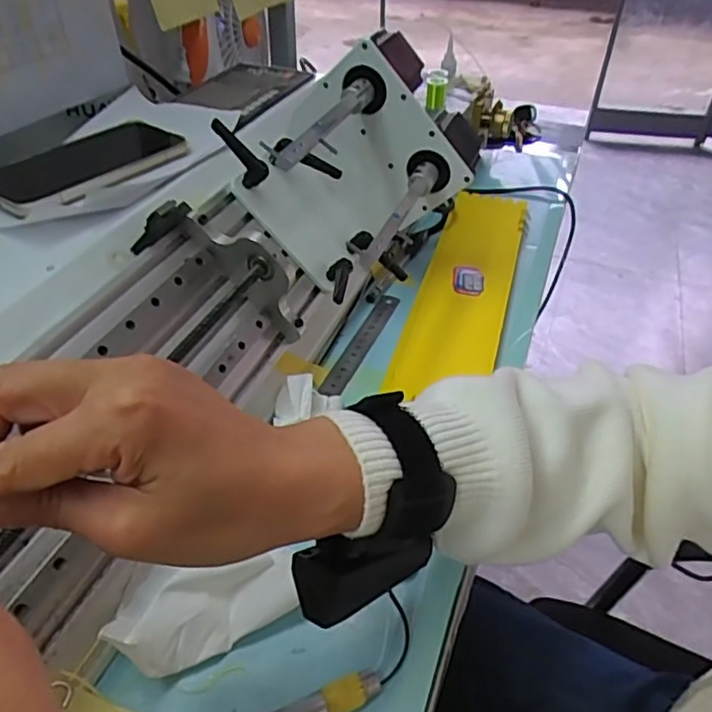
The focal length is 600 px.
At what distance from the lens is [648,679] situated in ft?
1.619

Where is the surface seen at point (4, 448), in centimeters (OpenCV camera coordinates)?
(-11.5, 3.0, 19.7)

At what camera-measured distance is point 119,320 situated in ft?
1.227

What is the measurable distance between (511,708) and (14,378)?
46.7 cm

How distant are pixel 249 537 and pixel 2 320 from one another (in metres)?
0.225

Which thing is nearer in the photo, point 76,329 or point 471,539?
point 471,539

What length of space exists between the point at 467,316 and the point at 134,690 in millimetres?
377

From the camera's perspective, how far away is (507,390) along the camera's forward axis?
290 mm

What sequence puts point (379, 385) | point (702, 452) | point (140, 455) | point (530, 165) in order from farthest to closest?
point (530, 165), point (379, 385), point (702, 452), point (140, 455)

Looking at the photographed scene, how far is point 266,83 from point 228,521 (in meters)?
0.593

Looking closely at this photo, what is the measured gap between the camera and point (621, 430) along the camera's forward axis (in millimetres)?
300

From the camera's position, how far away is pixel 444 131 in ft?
1.628

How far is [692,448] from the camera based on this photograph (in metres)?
0.291

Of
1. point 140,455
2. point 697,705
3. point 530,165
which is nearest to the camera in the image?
point 140,455

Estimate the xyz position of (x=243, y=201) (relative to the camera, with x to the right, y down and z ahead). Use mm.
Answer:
(-90, -124, 479)

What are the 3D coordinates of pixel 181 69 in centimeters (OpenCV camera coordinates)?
(-21.9, -36.0, 74.9)

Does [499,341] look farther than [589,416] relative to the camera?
Yes

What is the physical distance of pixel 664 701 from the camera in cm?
47.3

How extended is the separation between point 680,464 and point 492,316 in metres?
0.274

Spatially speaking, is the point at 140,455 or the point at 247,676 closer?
the point at 140,455

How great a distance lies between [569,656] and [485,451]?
0.339 m

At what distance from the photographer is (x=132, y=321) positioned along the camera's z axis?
14.51 inches

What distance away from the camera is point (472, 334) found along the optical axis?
52.7 centimetres
